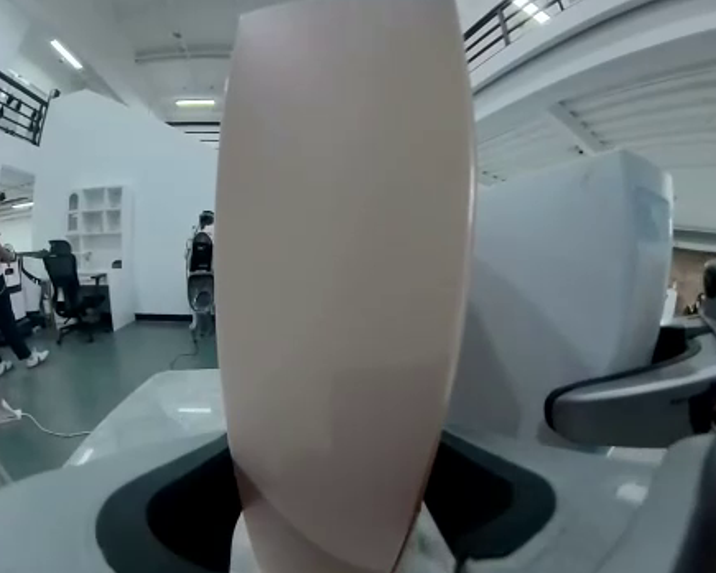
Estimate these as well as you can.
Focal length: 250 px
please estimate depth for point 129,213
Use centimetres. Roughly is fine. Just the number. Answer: 242
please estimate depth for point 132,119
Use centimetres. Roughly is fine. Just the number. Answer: 225
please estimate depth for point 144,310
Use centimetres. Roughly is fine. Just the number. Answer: 274
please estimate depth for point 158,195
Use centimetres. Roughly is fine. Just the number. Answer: 261
